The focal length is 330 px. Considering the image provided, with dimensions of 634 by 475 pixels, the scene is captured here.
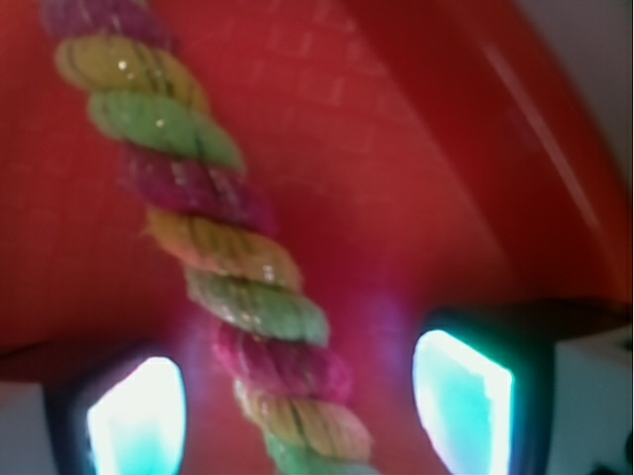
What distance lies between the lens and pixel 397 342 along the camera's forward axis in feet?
0.22

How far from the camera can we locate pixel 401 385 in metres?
0.07

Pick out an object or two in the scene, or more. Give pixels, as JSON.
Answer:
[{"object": "rope", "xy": [229, 257]}]

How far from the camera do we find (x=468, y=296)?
68 mm

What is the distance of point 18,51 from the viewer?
6.3 centimetres
